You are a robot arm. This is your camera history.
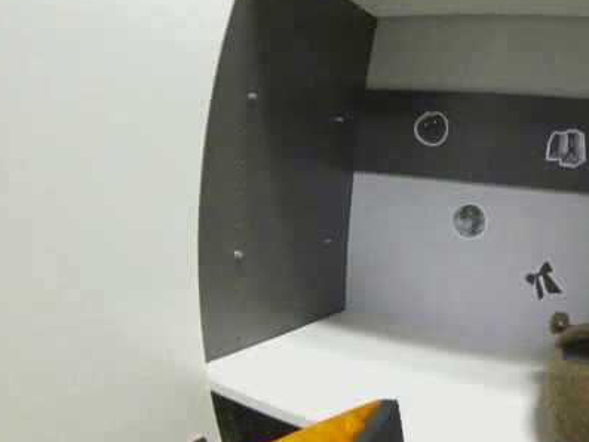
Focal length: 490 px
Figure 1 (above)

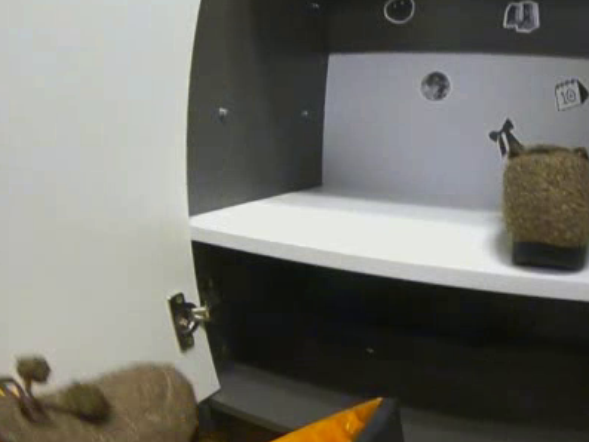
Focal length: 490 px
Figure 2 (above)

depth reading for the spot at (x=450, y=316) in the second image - 23.4 inches
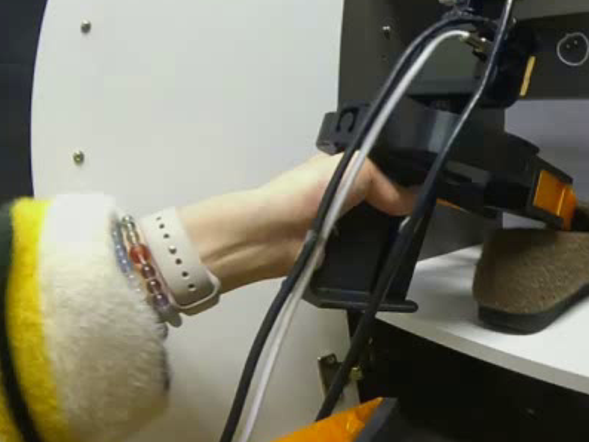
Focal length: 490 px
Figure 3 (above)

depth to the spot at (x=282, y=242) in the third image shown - 10.1 inches
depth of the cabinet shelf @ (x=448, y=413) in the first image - 13.3 inches
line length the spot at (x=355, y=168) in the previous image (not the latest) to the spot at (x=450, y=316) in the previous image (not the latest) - 10.2 inches
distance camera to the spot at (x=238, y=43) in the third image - 14.0 inches
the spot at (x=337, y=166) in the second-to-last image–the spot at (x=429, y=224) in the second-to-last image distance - 9.7 inches
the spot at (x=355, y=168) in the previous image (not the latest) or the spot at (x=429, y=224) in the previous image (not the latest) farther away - the spot at (x=355, y=168) in the previous image (not the latest)
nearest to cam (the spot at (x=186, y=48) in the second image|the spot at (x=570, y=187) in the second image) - the spot at (x=570, y=187) in the second image
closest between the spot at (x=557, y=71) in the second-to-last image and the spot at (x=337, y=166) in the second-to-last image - the spot at (x=557, y=71) in the second-to-last image
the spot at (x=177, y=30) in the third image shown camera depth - 13.0 inches
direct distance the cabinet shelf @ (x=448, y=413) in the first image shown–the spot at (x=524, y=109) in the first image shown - 14.4 inches
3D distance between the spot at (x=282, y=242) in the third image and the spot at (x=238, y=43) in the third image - 7.8 inches
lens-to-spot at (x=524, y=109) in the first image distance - 18.0 inches
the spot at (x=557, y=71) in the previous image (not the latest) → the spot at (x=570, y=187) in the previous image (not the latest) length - 11.3 inches
